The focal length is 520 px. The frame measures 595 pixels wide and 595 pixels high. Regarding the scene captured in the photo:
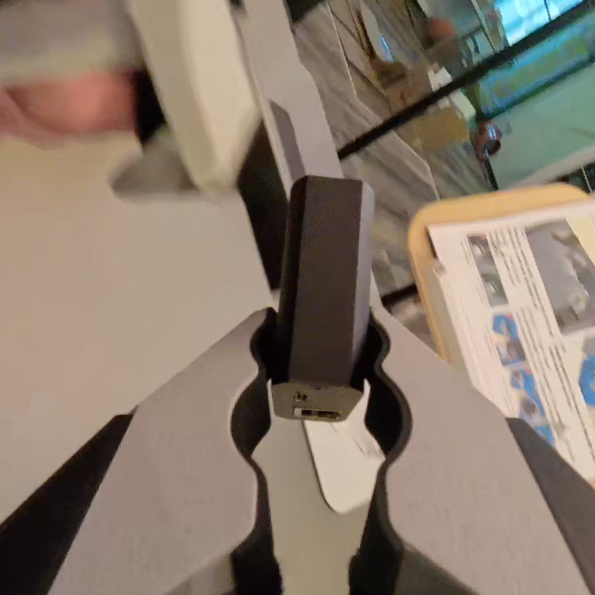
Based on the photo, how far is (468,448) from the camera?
0.271 feet

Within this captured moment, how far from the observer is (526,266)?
1.759 ft

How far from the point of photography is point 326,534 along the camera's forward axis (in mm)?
489

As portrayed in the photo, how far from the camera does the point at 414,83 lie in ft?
13.65

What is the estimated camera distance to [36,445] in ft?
1.01

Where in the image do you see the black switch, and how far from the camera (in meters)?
(323, 280), 0.117 meters

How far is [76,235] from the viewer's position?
1.303 feet

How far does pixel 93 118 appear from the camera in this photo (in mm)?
180

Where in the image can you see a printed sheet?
(590, 327)
